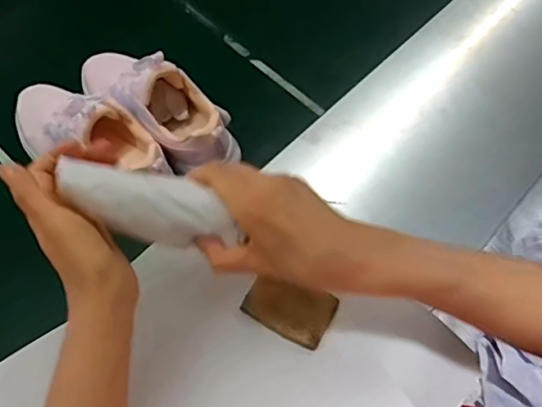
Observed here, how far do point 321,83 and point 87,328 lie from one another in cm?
58.4

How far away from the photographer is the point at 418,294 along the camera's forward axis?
36.1 cm

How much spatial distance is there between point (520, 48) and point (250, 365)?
53.7 centimetres

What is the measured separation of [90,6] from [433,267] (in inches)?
24.03

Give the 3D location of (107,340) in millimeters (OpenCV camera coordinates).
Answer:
(-106, 88, 341)

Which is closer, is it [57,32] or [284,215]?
[284,215]

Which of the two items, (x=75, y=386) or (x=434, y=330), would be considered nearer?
(x=75, y=386)

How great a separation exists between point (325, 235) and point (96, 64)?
42.1cm

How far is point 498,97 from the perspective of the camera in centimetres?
64.1

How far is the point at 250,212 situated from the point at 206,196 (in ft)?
0.121

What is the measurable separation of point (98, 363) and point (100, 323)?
0.083 ft

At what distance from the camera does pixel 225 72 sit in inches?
27.16

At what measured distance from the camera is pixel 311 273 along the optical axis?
0.346 metres

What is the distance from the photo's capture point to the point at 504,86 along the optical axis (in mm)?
648

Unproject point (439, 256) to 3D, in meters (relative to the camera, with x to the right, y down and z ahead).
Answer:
(0.116, 0.037, 0.362)

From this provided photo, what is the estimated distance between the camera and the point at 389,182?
0.595 meters

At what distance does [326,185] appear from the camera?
0.590 meters

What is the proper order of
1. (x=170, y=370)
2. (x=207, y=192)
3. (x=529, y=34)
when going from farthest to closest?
(x=529, y=34) → (x=170, y=370) → (x=207, y=192)

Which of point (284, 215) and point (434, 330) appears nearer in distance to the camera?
point (284, 215)

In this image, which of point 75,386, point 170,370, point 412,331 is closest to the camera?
point 75,386

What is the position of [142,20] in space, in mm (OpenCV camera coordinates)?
(-177, -253, 725)

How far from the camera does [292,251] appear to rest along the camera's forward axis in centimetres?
34.6

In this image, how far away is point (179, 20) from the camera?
2.374 ft
